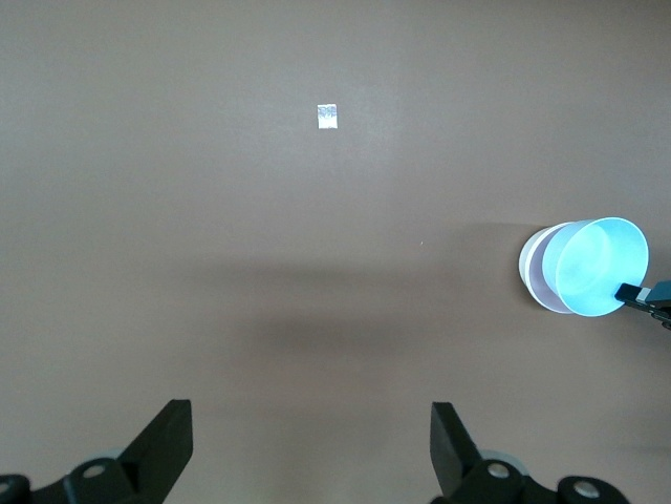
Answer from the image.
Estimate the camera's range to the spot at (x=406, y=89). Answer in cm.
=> About 51.6 cm.
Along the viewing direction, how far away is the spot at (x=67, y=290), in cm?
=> 55.1 cm, roughly.
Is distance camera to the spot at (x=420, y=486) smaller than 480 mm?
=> no
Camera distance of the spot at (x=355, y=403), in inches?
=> Its depth is about 23.1 in.
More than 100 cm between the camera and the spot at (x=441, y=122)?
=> no
